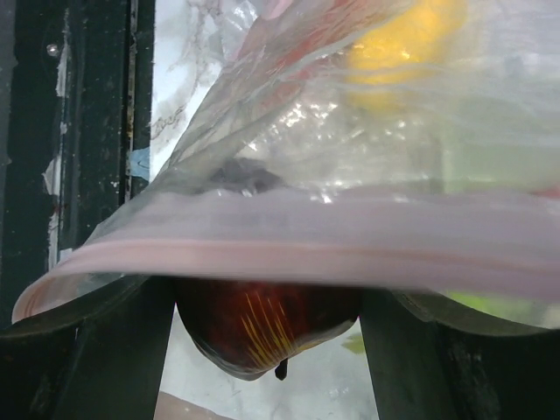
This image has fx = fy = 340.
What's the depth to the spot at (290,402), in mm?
About 273 mm.
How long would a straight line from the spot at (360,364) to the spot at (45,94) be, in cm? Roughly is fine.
Around 38 cm, point to point.
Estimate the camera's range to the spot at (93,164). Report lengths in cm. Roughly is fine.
The depth is 32 cm.
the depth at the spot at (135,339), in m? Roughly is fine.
Close to 0.10 m.
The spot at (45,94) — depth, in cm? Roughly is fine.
Somewhere near 34 cm.
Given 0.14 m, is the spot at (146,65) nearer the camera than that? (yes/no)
no
